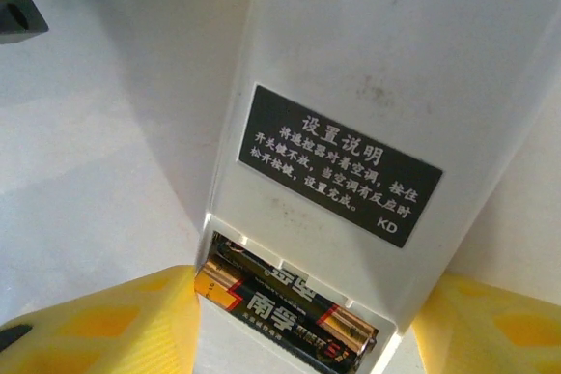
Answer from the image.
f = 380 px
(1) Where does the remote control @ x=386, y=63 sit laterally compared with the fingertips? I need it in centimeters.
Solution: right by 1.1 centimeters
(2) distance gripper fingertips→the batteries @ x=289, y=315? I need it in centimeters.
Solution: about 1.3 centimeters
